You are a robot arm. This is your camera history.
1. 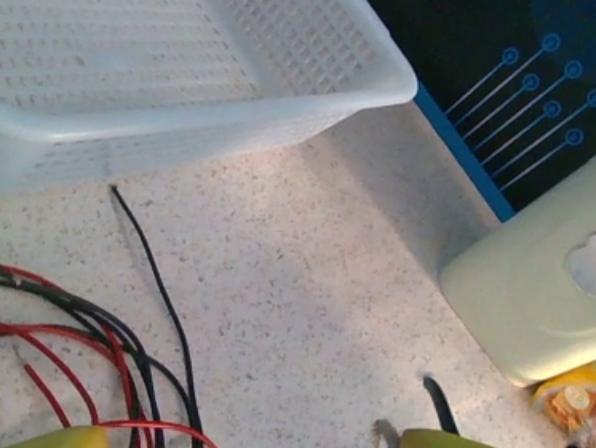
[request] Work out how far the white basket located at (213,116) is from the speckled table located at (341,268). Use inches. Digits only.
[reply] 7.8
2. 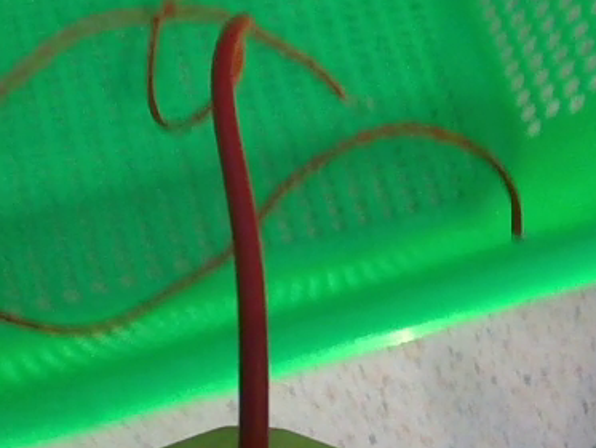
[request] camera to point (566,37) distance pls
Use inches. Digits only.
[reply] 10.2
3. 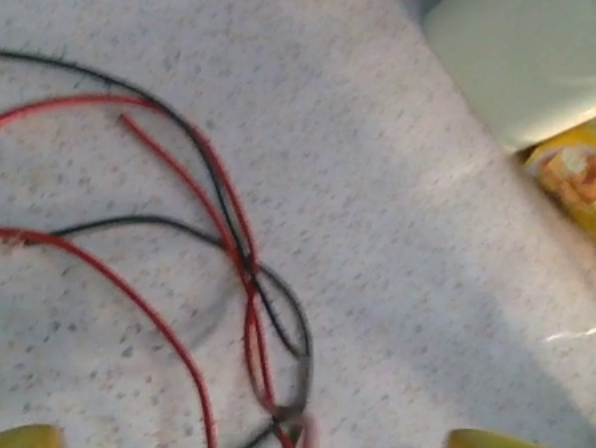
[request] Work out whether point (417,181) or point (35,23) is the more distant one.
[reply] point (417,181)
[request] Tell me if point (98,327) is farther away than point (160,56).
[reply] No
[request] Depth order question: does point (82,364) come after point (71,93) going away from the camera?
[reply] No
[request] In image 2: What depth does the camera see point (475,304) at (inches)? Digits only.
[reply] 6.9
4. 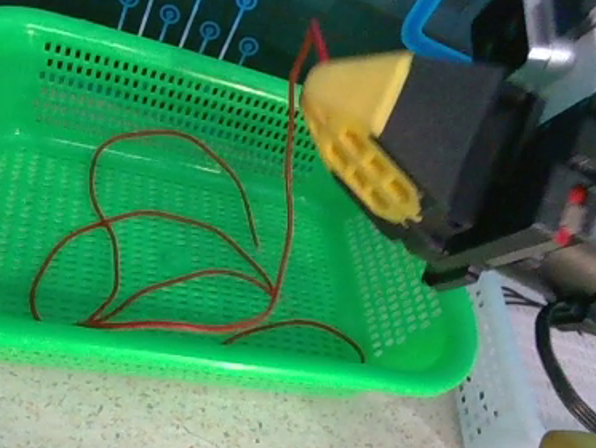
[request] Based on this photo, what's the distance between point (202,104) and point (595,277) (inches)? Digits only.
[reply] 13.6
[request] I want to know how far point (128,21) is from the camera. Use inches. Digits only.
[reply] 21.0
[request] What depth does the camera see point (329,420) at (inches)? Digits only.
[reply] 17.7
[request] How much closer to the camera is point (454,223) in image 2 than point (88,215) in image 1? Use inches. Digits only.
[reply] 3.3
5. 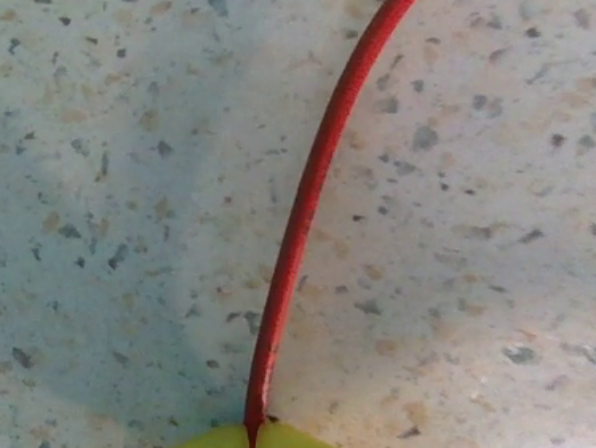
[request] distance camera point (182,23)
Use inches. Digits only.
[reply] 3.5
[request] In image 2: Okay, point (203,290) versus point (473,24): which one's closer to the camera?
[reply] point (203,290)
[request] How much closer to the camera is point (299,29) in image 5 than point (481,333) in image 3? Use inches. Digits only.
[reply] 10.3
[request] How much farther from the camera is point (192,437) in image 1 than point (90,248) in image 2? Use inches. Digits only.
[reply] 2.9
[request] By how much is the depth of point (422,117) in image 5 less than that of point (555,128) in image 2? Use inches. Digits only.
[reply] 7.1
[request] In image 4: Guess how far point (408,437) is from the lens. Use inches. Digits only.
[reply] 18.6
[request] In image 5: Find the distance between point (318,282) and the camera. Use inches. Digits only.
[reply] 3.6
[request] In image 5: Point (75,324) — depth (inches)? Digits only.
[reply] 3.6
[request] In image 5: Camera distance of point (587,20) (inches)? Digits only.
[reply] 3.6
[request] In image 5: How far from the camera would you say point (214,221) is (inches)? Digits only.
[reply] 3.6
